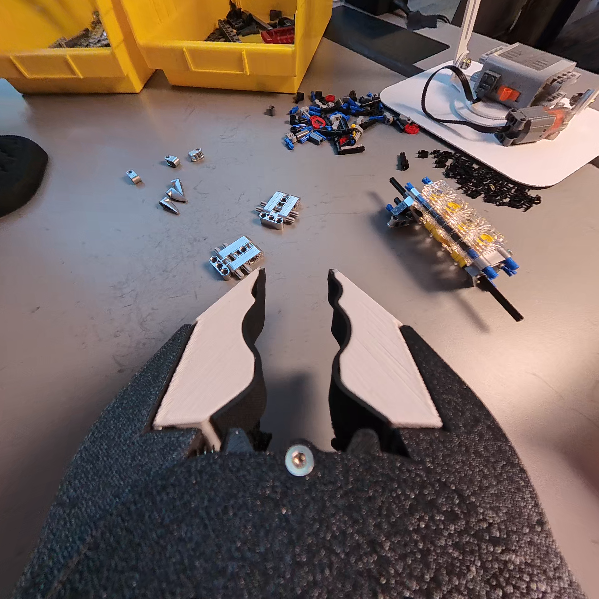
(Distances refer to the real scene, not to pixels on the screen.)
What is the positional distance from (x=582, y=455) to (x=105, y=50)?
0.575 meters

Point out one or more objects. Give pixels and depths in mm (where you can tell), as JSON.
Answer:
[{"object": "small grey beam assembly", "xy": [237, 257], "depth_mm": 206}, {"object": "grey table", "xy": [81, 308], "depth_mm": 199}, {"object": "clear-and-yellow engine block assembly", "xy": [454, 230]}]

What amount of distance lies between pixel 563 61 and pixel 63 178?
53.5 centimetres

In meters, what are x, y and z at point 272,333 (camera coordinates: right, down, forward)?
(-0.020, 0.025, 0.182)

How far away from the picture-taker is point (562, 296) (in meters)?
0.184

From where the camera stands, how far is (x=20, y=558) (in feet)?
0.429

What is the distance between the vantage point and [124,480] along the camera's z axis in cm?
5.2

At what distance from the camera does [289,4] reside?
445 mm

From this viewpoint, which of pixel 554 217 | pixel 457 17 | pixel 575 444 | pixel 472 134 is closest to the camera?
pixel 575 444

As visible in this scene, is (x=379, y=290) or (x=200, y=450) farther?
(x=379, y=290)

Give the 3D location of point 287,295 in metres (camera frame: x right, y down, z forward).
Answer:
(-0.010, -0.003, 0.196)

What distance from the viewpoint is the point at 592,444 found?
142 mm

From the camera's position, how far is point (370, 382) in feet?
0.239

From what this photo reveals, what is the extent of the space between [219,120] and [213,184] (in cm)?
11.9

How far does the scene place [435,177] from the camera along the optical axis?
9.79 inches

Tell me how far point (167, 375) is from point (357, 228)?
0.640 ft

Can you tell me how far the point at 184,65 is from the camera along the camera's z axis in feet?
1.051

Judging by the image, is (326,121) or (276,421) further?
(326,121)
